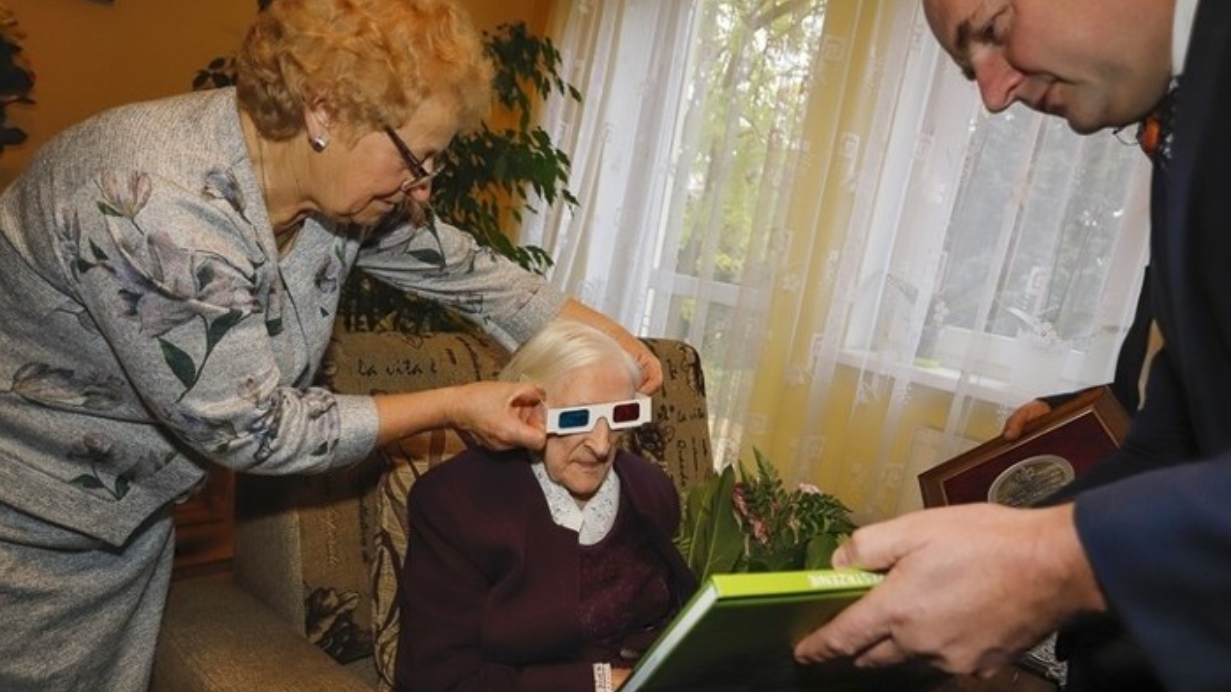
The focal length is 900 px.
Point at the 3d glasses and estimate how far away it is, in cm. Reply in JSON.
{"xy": [599, 412], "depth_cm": 110.1}
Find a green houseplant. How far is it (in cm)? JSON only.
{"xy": [469, 166], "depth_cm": 193.2}
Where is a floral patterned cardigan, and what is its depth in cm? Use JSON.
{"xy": [159, 323], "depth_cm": 82.0}
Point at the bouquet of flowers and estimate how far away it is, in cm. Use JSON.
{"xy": [745, 544], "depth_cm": 125.9}
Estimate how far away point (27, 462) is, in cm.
90.1
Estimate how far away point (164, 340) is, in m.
0.82
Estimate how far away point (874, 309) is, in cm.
191.8
